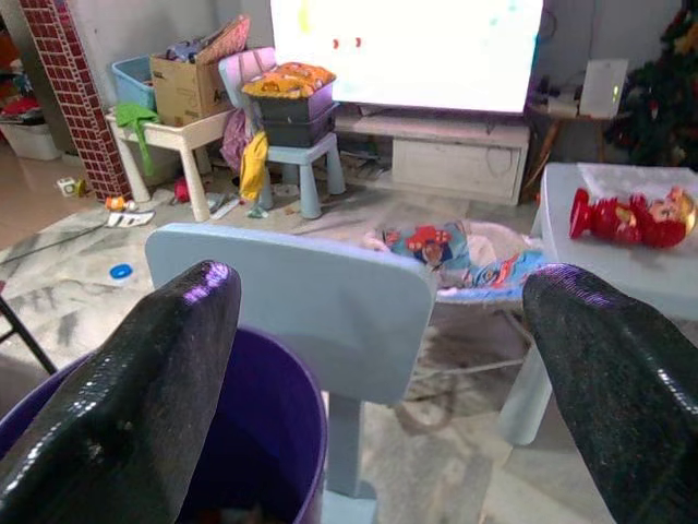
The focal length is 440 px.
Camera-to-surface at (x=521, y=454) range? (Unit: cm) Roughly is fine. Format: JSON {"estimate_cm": 94}
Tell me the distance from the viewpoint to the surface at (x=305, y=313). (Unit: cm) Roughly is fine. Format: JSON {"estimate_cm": 52}
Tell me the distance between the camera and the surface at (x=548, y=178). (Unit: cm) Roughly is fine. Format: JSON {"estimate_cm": 104}
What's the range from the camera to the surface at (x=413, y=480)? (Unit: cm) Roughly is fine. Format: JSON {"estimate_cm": 91}
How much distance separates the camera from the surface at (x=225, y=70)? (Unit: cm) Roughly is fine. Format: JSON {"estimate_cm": 166}
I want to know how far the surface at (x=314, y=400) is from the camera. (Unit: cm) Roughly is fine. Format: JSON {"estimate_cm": 37}
